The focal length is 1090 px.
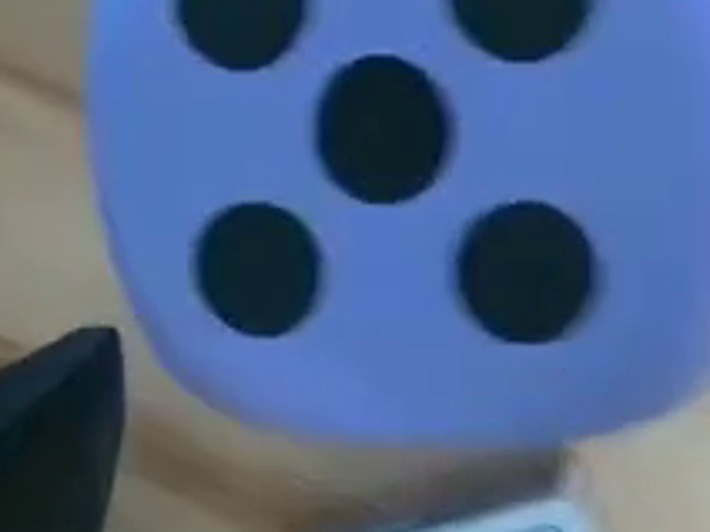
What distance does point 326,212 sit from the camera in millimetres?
129

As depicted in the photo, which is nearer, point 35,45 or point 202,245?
point 202,245

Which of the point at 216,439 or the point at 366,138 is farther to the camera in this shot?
the point at 216,439

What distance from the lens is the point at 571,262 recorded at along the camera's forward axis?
4.88 inches

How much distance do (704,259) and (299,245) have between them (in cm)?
4.7

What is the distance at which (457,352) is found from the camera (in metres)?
0.131

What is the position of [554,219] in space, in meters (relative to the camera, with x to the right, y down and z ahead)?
(0.023, -0.005, 0.123)

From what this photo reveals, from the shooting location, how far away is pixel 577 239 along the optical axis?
12.3cm

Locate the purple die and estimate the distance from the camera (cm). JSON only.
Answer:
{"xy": [410, 118], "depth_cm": 12.4}

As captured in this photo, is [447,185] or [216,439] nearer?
[447,185]

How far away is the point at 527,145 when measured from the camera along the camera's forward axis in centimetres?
12.2

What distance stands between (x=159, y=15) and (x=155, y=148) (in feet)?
0.053

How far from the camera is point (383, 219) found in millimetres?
128

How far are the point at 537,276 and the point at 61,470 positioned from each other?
0.188ft

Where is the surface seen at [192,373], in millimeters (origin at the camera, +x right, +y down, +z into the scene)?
(-20, 13, 140)

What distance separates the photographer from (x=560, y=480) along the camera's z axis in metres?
0.208

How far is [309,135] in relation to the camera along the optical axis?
12.7cm
